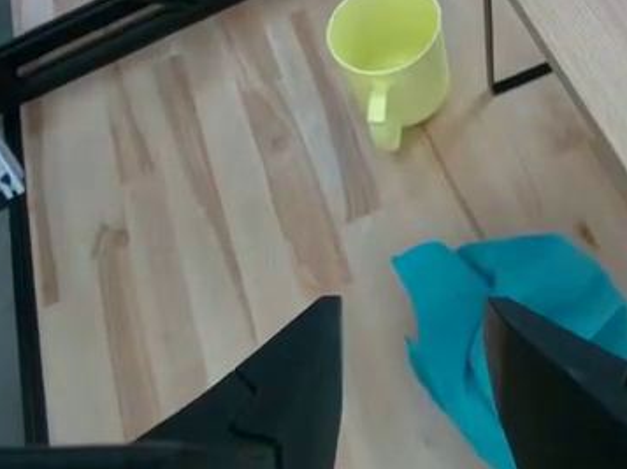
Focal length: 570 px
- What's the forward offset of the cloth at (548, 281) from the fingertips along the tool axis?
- Measured along the approach axis, the fingertips are short of the cloth at (548, 281) by 22.7 cm.
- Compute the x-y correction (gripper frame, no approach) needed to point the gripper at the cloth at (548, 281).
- The in-plane displacement from the gripper axis to the cloth at (548, 281) amounts to 9.9 cm to the right and 10.5 cm down.
